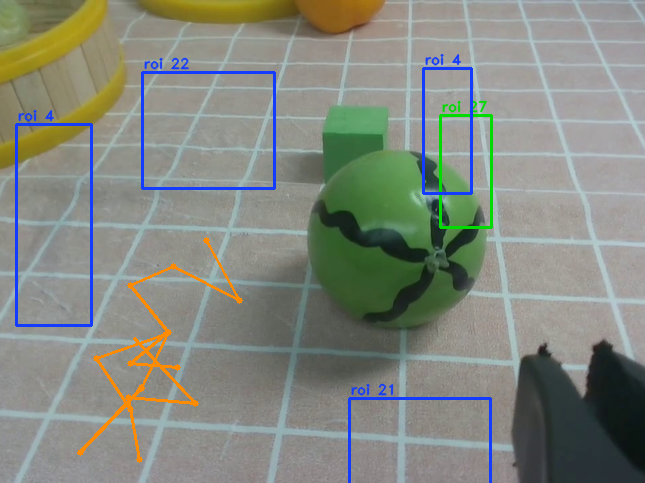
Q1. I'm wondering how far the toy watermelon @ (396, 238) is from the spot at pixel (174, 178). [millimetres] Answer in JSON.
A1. {"estimate_mm": 197}

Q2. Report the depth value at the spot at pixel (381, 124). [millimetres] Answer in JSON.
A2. {"estimate_mm": 354}

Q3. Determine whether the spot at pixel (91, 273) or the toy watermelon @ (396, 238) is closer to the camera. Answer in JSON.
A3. {"estimate": "toy watermelon @ (396, 238)"}

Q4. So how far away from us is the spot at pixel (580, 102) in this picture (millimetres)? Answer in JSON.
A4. {"estimate_mm": 426}

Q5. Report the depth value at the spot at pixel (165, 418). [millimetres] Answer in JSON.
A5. {"estimate_mm": 257}

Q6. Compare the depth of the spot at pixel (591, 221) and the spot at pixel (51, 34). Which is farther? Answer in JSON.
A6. {"estimate": "spot at pixel (51, 34)"}

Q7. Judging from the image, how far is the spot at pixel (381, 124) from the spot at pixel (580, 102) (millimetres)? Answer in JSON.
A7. {"estimate_mm": 165}

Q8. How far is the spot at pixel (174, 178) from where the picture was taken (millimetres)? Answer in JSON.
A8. {"estimate_mm": 384}

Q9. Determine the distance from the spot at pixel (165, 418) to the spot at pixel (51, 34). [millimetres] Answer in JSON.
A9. {"estimate_mm": 271}

